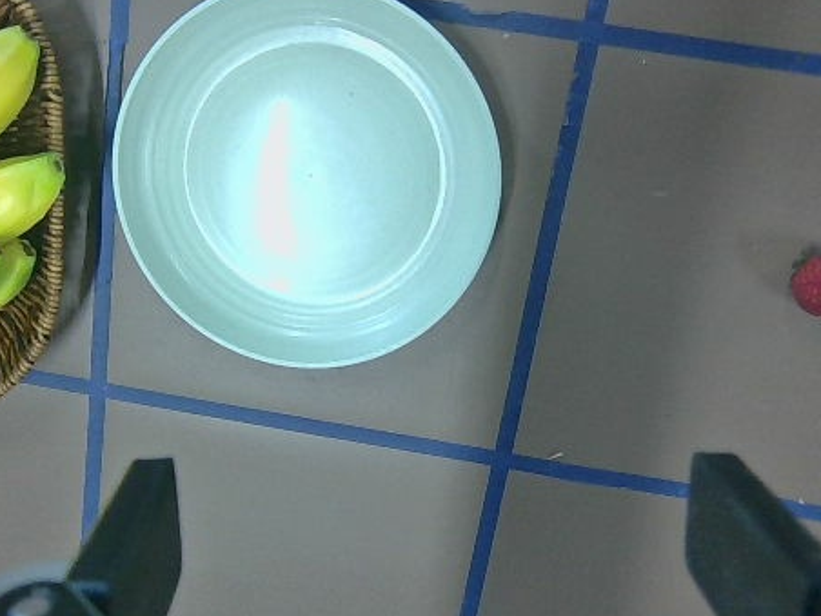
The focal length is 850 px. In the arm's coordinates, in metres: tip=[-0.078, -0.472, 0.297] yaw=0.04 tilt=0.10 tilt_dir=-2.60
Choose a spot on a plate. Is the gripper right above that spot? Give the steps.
Plate: at (309, 160)
Where the gripper would land: (451, 202)
Offset right in the image ≈ -0.073 m
Offset up in the image ≈ 0.021 m
Image right, in the arm's axes = (cos(yaw), sin(yaw)) = (cos(0.04), sin(0.04)) = (0.999, 0.040)
Image up, in the arm's axes = (-sin(yaw), cos(yaw)) = (-0.040, 0.999)
Move = offset right × image right + offset up × image up = -0.073 × (0.999, 0.040) + 0.021 × (-0.040, 0.999) = (-0.074, 0.018) m
Target = tip + move = (-0.078, -0.472) + (-0.074, 0.018) = (-0.152, -0.454) m
Length of the move = √((-0.074)² + 0.018²) = 0.076 m
Lined up (within 0.02 m)? 0.076 ≥ 0.02, so no
